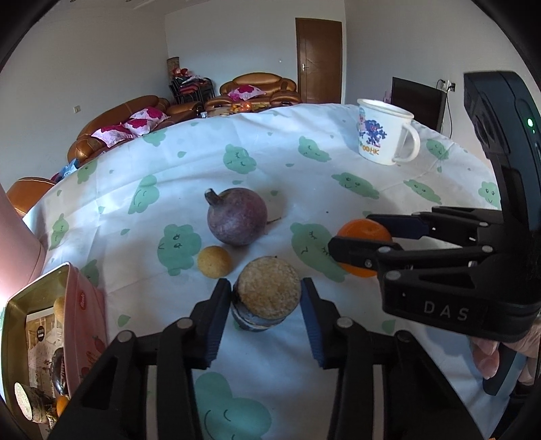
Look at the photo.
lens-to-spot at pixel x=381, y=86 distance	200 centimeters
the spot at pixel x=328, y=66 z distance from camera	294 centimeters
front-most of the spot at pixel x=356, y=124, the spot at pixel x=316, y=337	The spot at pixel x=316, y=337
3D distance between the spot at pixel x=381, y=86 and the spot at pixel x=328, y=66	157 centimeters
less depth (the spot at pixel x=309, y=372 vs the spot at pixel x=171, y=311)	The spot at pixel x=309, y=372
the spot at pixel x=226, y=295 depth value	10 centimeters
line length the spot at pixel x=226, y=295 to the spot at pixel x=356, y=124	41 centimeters
